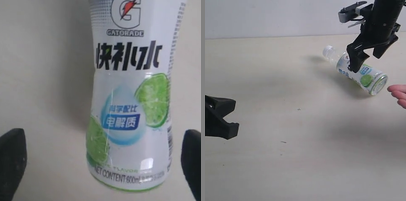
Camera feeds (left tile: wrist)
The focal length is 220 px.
Depth aside, aligning with the bottle located at (134, 87) needs a move of 2.1 cm to the right and 1.8 cm up.
Along the tool axis, the bottle located at (134, 87) sits beyond the tool tip by 3.5 cm.
